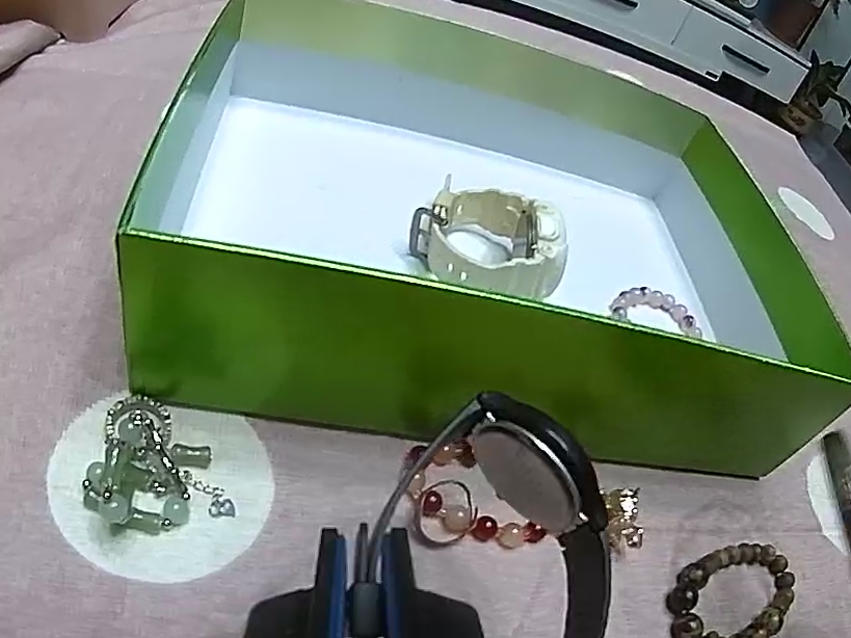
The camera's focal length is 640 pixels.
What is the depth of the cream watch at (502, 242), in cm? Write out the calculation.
Physical size ~ 6.7 cm
Endpoints: (411, 221), (565, 257)
Size in pixels = sqrt((565 - 411)**2 + (257 - 221)**2) = 158 px
Depth = focal length * physical size / size in pixels = 640 * 6.7 / 158 = 27.1 cm
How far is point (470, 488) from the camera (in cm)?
21.6
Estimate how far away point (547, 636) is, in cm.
19.0
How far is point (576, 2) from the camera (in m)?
1.615
